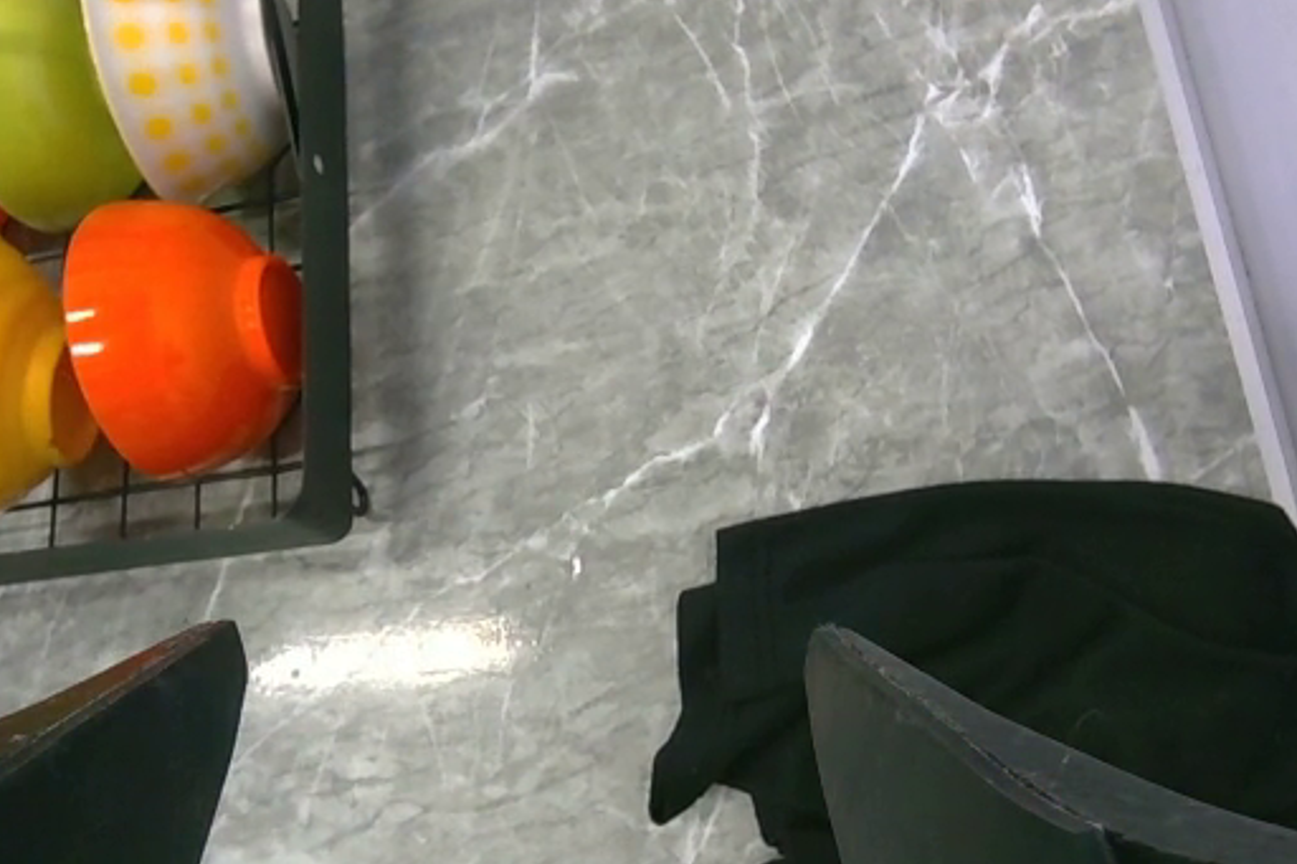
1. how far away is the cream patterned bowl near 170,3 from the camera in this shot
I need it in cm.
37.1 centimetres
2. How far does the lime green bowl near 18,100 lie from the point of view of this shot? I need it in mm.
395 millimetres
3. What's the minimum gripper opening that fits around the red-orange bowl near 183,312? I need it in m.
0.081 metres
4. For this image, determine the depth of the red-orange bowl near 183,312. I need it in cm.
35.7 centimetres
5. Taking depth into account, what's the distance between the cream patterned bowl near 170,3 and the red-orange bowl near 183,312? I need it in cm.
12.1 centimetres
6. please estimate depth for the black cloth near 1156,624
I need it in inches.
13.1 inches
